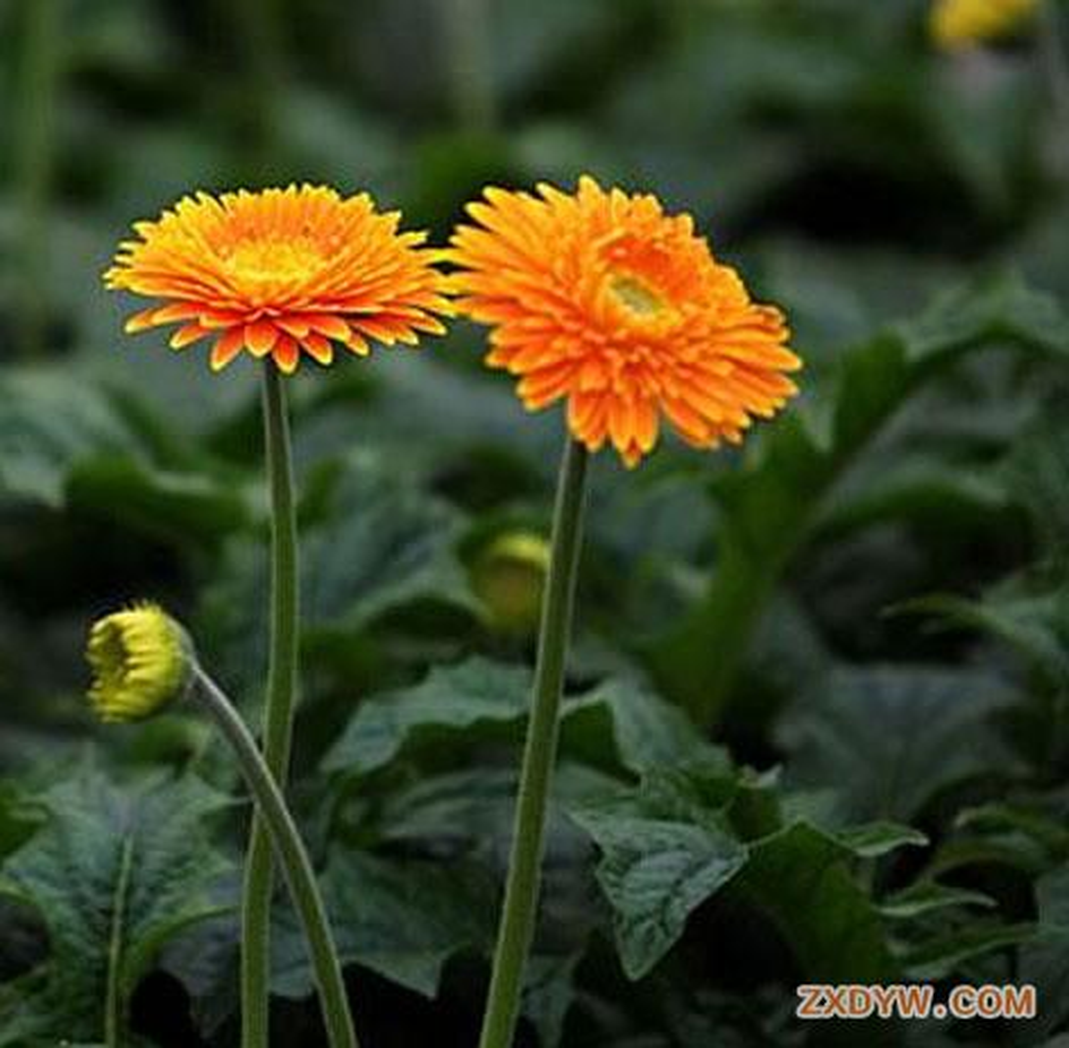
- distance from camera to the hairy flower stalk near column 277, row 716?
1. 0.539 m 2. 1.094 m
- 2
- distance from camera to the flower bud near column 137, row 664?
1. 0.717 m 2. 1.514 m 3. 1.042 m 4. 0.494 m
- 3
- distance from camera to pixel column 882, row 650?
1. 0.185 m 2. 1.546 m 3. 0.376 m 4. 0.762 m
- 2
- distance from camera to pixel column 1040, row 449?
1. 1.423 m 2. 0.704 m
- 1
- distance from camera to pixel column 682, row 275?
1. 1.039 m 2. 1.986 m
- 1
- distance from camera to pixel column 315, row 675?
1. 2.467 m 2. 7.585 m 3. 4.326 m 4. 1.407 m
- 4
